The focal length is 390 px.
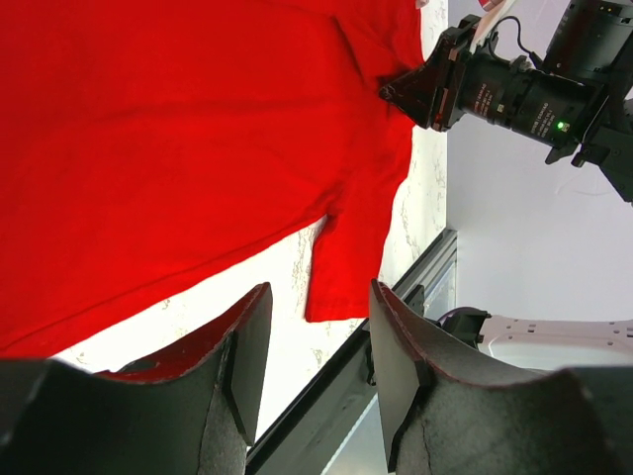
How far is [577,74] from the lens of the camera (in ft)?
1.048

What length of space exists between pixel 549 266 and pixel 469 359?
0.806 metres

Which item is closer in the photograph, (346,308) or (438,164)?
(346,308)

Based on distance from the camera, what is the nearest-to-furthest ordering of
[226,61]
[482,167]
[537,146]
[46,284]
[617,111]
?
[46,284] < [226,61] < [617,111] < [537,146] < [482,167]

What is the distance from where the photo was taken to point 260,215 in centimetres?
34.8

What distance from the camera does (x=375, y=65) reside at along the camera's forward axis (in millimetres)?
444

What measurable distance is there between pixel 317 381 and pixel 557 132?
37.5cm

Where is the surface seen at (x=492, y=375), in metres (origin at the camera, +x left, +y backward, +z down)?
(-0.029, -0.065, 0.023)

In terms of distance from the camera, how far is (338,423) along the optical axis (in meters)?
0.535

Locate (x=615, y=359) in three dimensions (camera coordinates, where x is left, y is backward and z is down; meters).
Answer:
(-0.326, -0.425, 0.134)

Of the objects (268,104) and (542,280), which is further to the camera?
(542,280)

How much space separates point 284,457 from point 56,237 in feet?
1.159

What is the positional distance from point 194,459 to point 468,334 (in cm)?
54.7

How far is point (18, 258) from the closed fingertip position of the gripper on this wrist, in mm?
169

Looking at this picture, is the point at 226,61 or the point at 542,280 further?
the point at 542,280

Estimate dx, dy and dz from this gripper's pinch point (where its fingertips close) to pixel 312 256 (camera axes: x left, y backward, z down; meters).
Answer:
(0.009, -0.277, 0.001)

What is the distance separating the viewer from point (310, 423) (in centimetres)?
47.4

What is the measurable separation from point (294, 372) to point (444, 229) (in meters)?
0.520

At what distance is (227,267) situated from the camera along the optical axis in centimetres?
32.6

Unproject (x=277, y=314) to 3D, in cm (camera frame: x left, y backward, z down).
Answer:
(4.5, -39.3, 7.6)

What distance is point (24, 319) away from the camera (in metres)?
0.210

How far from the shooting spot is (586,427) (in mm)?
32

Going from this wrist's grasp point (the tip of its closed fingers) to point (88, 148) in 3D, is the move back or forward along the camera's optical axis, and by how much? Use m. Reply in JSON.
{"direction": "forward", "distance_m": 0.074}

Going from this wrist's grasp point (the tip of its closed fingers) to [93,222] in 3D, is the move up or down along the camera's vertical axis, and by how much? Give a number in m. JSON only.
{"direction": "up", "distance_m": 0.029}

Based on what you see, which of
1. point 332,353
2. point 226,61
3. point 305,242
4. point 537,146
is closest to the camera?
point 226,61

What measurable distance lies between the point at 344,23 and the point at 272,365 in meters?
0.357

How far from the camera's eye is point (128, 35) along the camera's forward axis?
23.1cm
